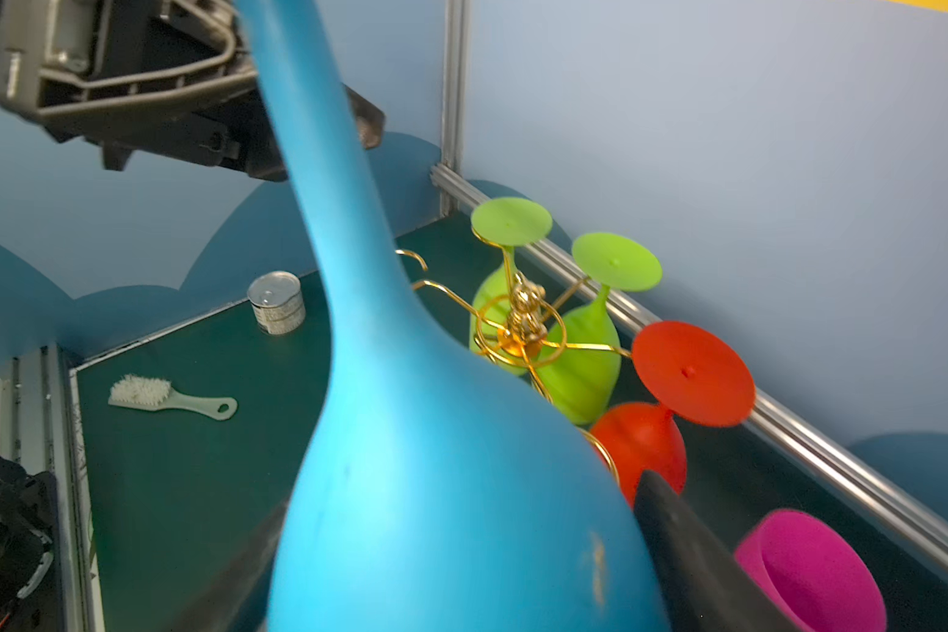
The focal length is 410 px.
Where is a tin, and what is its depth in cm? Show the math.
Position in the image: (277, 305)
Edges: (268, 273), (289, 332)
Apparent span = √((289 - 268)² + (332 - 273)²) = 63 px
True span ≈ 9.5 cm
Depth = focal length · true span / apparent span = 410 · 9.5 / 63 = 61.8 cm
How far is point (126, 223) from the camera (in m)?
0.605
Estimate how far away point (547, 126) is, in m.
0.696
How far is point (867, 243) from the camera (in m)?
0.428
